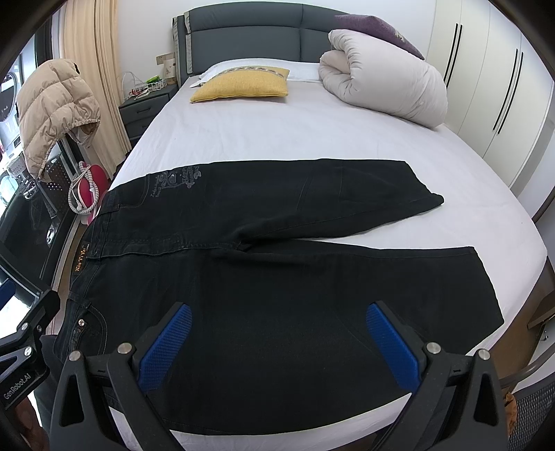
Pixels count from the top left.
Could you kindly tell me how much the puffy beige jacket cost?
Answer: Sorry, I can't tell from the photo.
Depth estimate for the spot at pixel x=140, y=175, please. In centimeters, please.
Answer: 38.3 cm
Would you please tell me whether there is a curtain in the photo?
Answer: Yes, there is.
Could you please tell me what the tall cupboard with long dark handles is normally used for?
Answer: It is normally used for storing clothes and other belongings.
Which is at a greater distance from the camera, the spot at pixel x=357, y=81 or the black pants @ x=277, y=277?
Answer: The spot at pixel x=357, y=81
